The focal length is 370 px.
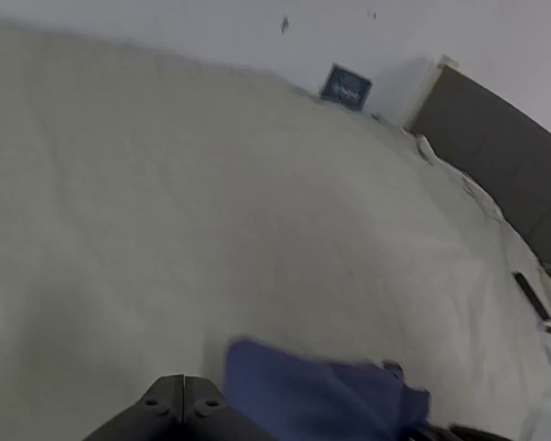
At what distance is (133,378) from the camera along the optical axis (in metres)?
0.21

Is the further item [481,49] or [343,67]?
[481,49]

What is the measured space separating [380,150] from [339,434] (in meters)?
0.78

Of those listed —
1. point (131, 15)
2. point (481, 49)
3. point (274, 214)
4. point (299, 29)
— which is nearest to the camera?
point (274, 214)

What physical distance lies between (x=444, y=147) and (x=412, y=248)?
746mm

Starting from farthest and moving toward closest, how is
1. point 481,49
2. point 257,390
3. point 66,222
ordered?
point 481,49, point 66,222, point 257,390

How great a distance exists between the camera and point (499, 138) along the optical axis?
980 millimetres

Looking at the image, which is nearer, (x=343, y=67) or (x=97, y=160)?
(x=97, y=160)

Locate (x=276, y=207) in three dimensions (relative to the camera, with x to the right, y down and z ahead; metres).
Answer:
(0.002, -0.017, 0.466)

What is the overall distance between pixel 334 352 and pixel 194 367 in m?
0.14

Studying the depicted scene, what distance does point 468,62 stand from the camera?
134.5 centimetres

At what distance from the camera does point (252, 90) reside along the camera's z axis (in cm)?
86.2

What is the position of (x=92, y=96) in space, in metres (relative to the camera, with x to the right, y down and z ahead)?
(-0.264, -0.188, 0.479)

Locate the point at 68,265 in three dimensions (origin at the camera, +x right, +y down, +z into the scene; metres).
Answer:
(-0.157, 0.036, 0.250)

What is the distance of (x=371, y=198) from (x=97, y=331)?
51.3 centimetres

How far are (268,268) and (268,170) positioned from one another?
0.20 m

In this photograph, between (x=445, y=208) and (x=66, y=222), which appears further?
(x=445, y=208)

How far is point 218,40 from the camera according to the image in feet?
3.35

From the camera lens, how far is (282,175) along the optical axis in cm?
54.0

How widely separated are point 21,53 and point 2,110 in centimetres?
25.7

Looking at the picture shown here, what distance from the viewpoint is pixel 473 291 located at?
56.2cm

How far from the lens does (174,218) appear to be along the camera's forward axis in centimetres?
35.5

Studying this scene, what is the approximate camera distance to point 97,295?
24.5cm
